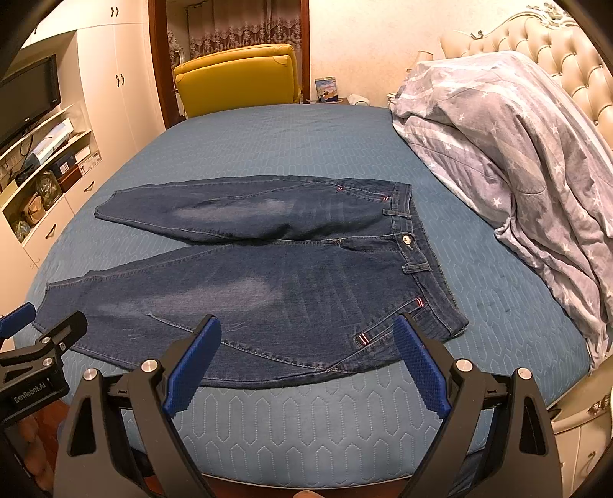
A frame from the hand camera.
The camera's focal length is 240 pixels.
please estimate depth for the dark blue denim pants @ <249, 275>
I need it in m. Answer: 0.351 meters
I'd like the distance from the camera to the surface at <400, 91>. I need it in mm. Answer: 1071 millimeters
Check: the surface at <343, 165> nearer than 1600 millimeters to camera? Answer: yep
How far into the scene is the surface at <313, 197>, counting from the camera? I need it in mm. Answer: 484 millimeters
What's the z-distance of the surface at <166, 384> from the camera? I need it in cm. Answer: 6.0 centimeters
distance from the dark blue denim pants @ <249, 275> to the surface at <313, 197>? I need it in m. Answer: 0.224 meters
